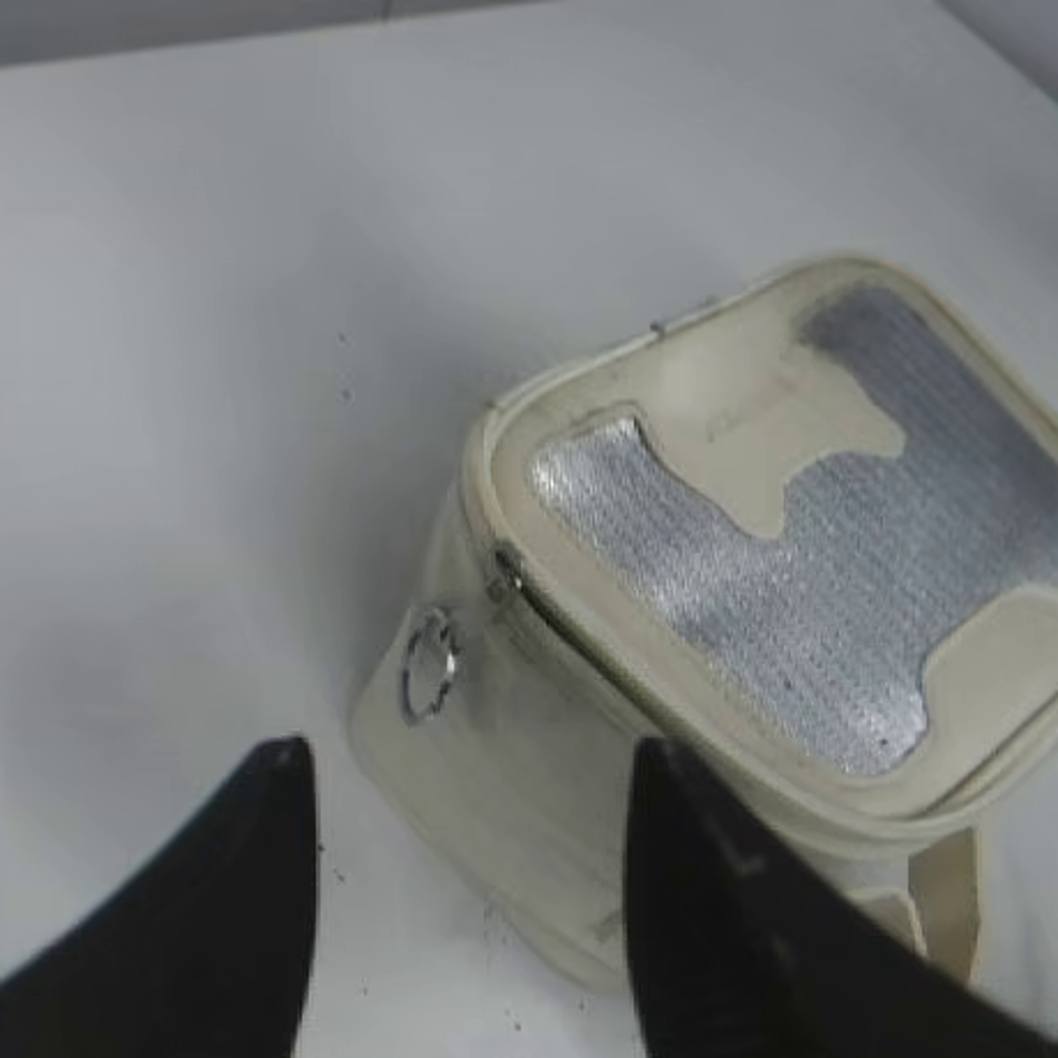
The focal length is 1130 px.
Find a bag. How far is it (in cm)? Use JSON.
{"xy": [787, 535], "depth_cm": 28.9}
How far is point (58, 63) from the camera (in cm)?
51.7
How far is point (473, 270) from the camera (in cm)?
51.0
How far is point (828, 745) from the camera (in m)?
0.257
